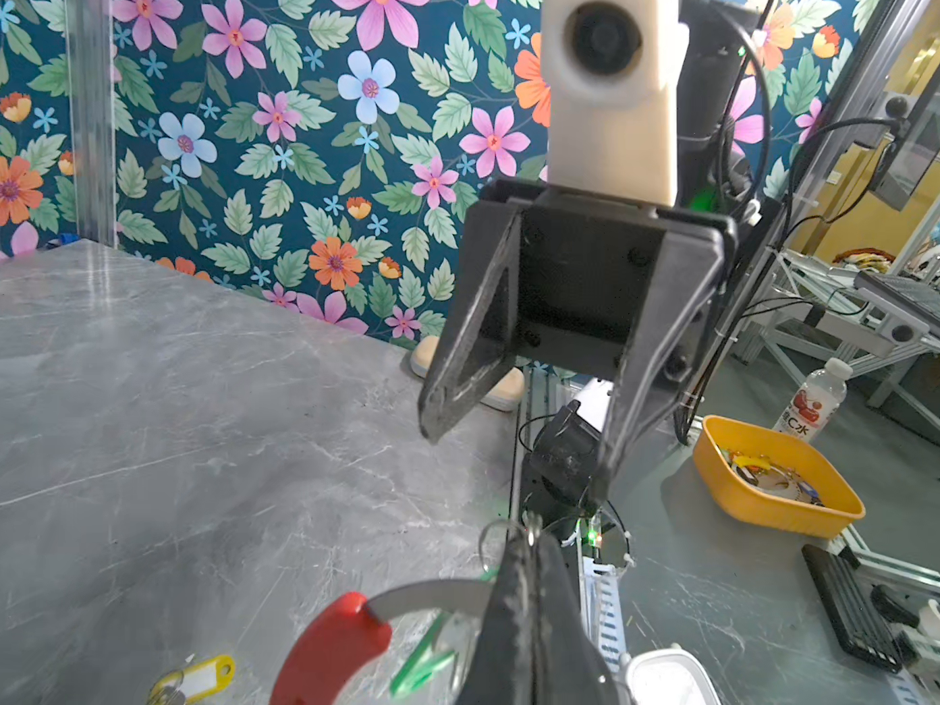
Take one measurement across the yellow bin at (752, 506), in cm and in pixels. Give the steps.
Real size ~ 25.9 cm
Opposite edges: (694, 458), (863, 503)
Size in pixels = sqrt((863 - 694)**2 + (503 - 458)**2) = 175 px
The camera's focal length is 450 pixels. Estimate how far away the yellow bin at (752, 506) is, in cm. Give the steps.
Distance = focal length * real size / size in pixels = 450 * 25.9 / 175 = 66.6 cm
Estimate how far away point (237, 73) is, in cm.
65.0
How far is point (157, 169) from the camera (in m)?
0.708
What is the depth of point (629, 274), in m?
0.176
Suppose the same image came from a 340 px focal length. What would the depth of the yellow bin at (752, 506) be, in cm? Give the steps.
Distance = focal length * real size / size in pixels = 340 * 25.9 / 175 = 50.3 cm
